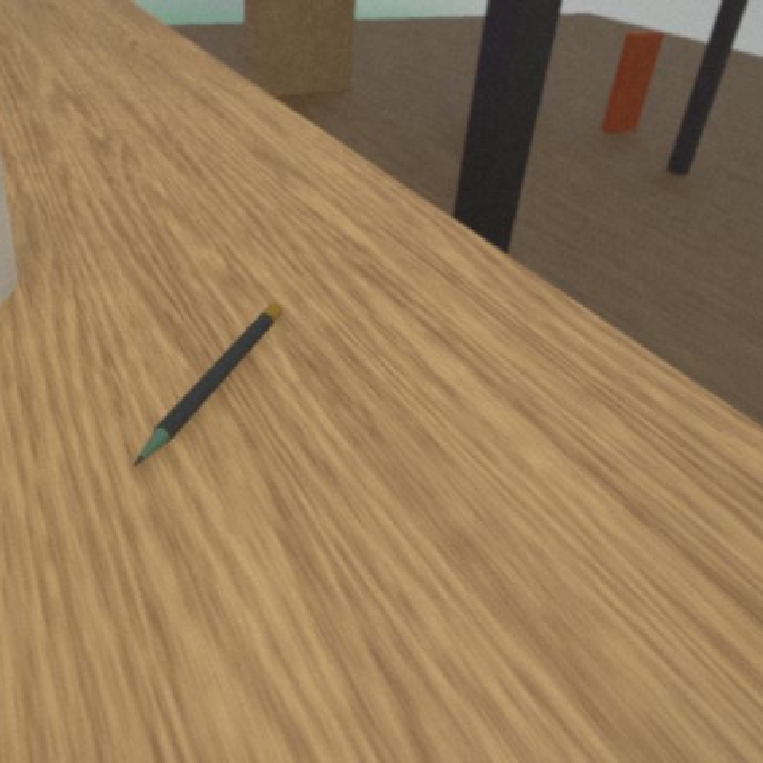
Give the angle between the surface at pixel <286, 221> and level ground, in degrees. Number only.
0

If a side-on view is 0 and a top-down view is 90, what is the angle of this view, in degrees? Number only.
35

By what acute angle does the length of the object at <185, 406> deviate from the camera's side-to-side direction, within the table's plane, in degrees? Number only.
73

